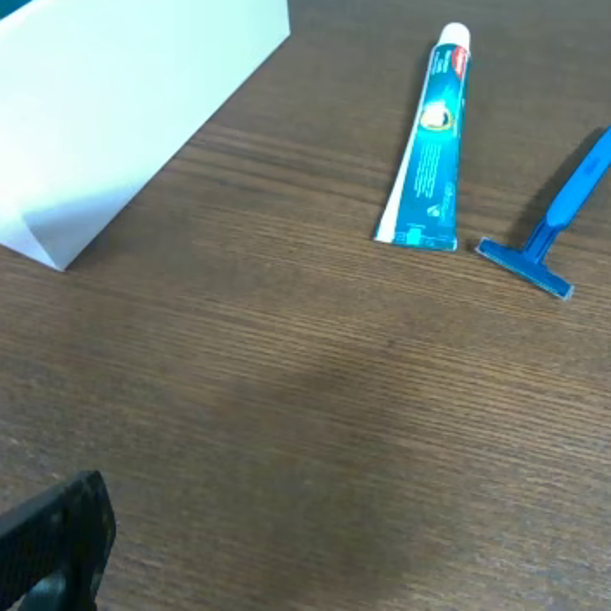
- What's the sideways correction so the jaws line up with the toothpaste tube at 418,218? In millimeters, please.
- Probably 15 mm to the right.
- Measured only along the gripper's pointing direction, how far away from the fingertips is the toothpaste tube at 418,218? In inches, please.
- Something like 6.4 in.
